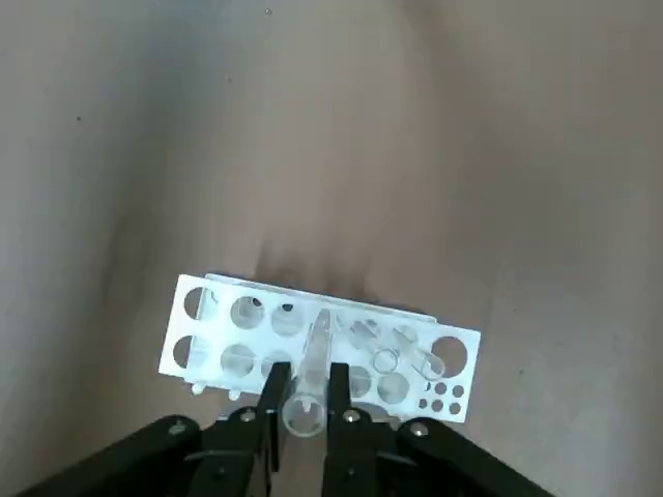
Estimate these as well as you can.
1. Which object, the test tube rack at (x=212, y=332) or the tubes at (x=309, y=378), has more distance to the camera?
The test tube rack
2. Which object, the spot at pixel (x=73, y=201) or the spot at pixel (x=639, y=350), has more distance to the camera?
The spot at pixel (x=639, y=350)
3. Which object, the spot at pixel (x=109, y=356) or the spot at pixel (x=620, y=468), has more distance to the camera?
The spot at pixel (x=620, y=468)
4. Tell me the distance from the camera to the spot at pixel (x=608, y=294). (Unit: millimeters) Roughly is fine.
Approximately 416 millimeters
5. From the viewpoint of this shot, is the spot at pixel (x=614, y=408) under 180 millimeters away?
No
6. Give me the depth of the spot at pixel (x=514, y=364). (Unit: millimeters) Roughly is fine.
Approximately 401 millimeters
